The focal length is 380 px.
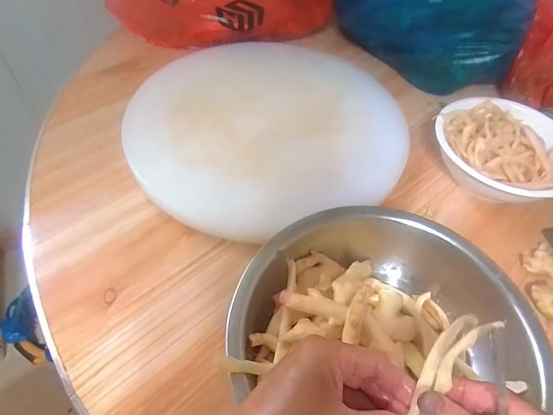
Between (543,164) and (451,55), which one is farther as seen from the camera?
(451,55)

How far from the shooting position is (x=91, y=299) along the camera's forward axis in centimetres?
43.6

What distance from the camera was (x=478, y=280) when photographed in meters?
0.387

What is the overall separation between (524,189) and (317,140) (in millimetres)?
280

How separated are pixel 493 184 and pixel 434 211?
8.1 centimetres

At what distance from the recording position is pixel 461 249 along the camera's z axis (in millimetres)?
396

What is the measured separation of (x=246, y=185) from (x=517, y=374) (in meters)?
0.368

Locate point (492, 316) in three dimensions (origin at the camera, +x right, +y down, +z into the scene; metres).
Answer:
(0.214, 0.108, 0.377)

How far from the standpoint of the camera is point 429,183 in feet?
1.824

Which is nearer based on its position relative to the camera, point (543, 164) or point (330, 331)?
point (330, 331)

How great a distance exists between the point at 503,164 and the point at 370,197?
0.578ft

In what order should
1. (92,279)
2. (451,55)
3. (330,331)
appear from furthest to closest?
(451,55) → (92,279) → (330,331)

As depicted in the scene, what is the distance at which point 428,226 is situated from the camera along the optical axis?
414mm

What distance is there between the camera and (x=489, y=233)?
1.659ft

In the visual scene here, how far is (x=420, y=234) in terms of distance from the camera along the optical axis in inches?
16.32

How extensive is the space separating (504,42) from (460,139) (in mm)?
185

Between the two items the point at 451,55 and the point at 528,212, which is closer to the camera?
the point at 528,212

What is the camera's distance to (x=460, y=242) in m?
0.404

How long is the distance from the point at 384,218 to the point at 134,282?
0.299 meters

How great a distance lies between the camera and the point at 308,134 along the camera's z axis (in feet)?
1.901

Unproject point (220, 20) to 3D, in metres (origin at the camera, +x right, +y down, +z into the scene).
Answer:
(-0.095, -0.320, 0.658)

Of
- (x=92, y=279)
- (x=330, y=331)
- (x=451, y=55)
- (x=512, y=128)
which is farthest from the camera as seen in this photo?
(x=451, y=55)

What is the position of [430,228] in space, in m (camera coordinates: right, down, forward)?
(0.166, 0.022, 0.412)
